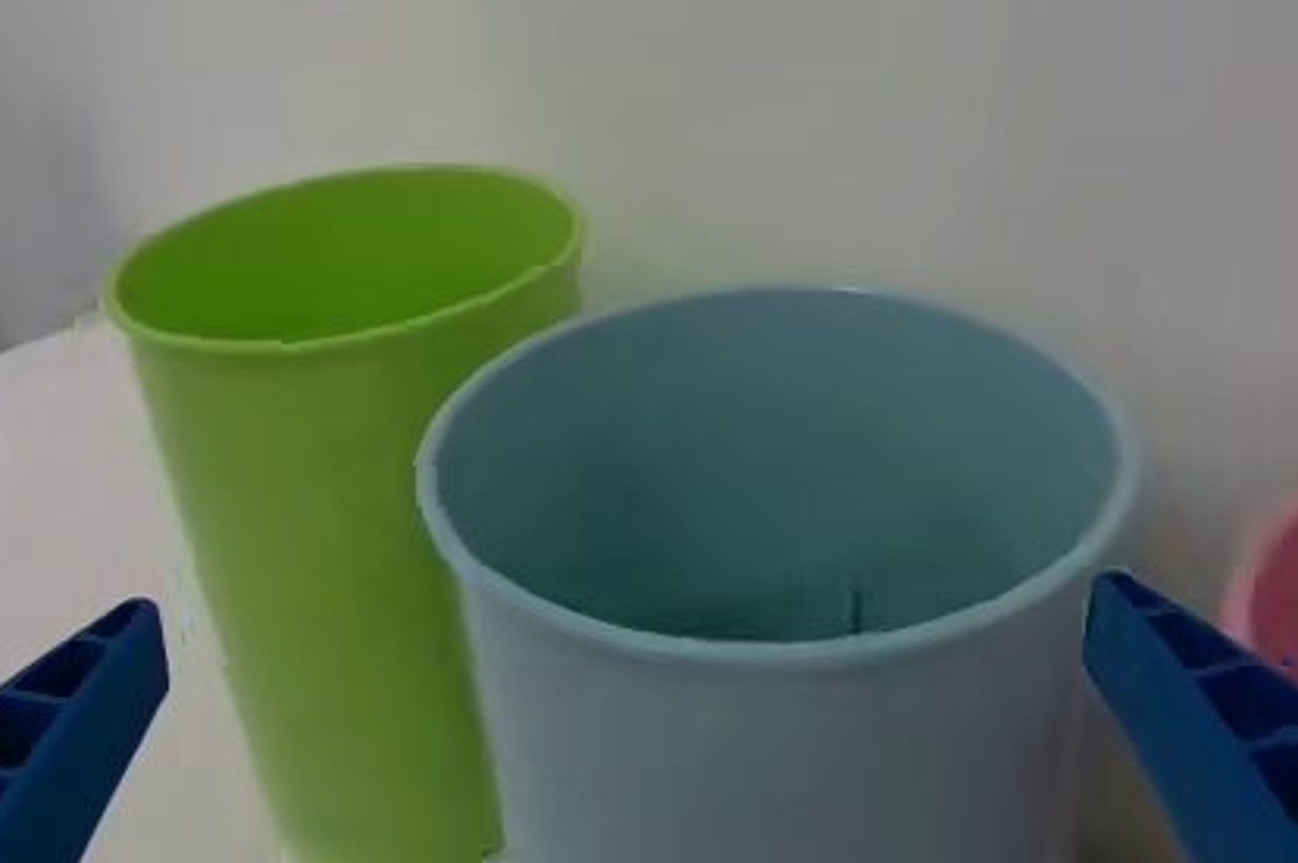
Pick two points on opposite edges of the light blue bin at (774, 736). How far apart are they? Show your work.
Physical span: about 13.1 cm
Opposite edges: (498, 777), (1077, 777)
Apparent span = 1077 - 498 = 579 px
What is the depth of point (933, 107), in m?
0.373
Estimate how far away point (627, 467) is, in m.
0.369
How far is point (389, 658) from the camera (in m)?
0.407
